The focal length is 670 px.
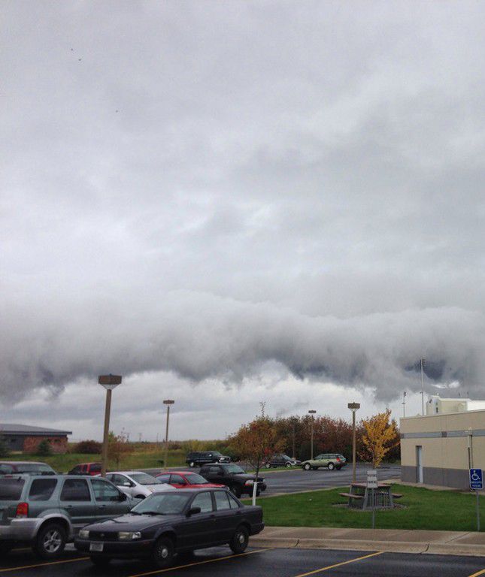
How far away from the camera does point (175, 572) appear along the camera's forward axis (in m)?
13.1

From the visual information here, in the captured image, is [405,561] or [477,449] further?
[477,449]

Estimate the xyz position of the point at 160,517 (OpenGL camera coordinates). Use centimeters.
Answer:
(-170, -474, -1389)

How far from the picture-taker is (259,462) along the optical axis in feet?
113

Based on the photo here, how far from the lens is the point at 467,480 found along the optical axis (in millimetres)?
36969

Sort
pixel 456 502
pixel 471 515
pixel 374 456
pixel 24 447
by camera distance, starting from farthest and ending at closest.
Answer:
pixel 24 447 > pixel 374 456 > pixel 456 502 > pixel 471 515

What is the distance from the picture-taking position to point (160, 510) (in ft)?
46.9

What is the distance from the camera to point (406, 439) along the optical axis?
4528 centimetres

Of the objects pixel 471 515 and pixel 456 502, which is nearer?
pixel 471 515

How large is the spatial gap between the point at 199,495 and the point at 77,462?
53.0 m

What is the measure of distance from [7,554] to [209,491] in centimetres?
493

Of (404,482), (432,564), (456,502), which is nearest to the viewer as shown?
(432,564)

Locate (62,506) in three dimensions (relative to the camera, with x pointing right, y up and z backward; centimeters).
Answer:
(-405, -489, -1509)

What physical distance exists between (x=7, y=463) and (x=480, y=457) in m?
24.9

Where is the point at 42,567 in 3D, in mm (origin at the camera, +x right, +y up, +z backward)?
(-4083, -5703, -13711)

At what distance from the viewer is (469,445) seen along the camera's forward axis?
3662 cm

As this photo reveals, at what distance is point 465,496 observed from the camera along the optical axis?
31.2 metres

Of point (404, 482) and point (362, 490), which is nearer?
point (362, 490)

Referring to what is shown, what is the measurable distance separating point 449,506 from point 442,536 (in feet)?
29.0

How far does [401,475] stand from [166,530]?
35.1 m

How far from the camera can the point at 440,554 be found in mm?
15367

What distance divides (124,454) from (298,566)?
57.2 m

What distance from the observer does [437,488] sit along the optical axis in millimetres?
37312
